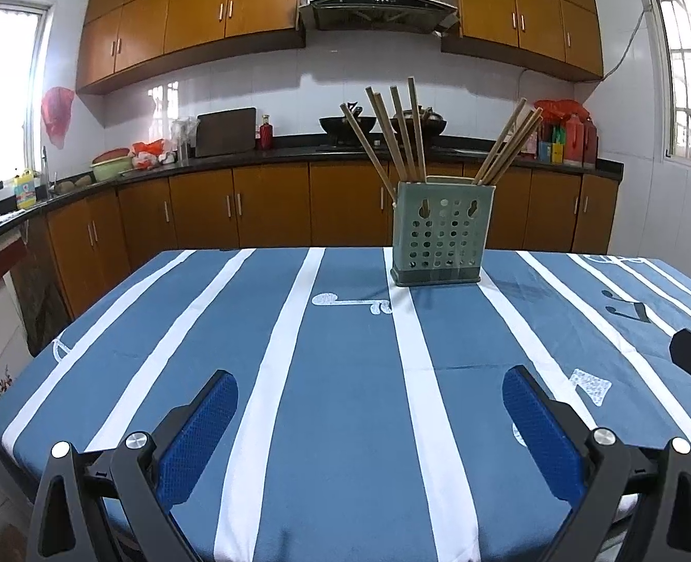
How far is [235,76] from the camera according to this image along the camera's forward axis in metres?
1.690

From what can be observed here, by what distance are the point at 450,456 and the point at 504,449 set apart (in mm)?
41

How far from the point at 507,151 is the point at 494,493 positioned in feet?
1.222

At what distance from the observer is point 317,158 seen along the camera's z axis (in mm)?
1414

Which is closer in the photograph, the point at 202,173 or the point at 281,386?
the point at 281,386

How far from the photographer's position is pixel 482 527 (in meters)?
0.134

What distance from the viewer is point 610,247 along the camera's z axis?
1.582m

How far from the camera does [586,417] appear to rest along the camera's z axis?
19.4 cm

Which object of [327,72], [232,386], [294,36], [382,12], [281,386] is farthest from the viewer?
[327,72]

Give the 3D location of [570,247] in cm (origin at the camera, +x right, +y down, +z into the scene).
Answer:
(137.5, -20.8, 161.0)

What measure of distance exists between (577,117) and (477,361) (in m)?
2.113

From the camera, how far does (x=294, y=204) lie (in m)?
1.503

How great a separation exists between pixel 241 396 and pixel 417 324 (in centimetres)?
20.1

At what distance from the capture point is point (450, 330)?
0.333 meters

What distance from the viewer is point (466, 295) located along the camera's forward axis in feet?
1.328

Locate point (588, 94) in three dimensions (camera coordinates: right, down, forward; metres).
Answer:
(1.728, -1.364, 1.516)

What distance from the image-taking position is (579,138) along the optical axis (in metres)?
1.486

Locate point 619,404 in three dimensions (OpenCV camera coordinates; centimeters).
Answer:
(24.7, 11.5, 19.5)

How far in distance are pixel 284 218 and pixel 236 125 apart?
82.9 cm

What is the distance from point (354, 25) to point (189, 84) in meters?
1.153

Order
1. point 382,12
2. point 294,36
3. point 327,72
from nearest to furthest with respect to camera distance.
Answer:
point 382,12 → point 294,36 → point 327,72

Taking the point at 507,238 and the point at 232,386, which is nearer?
the point at 232,386
